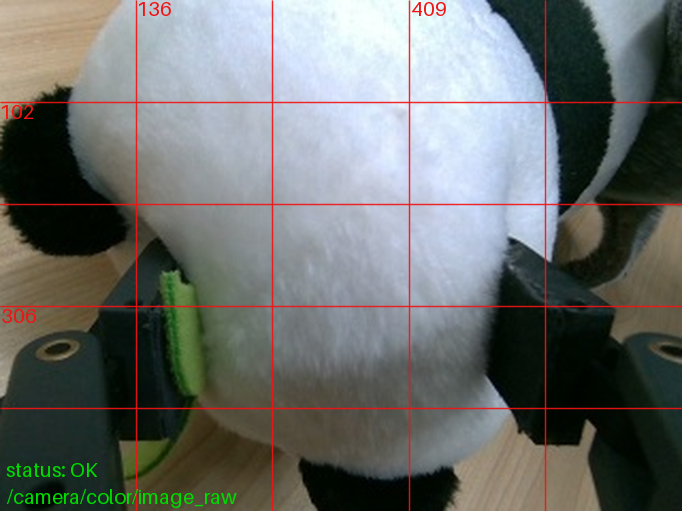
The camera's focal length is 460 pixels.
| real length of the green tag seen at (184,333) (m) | 0.02 |
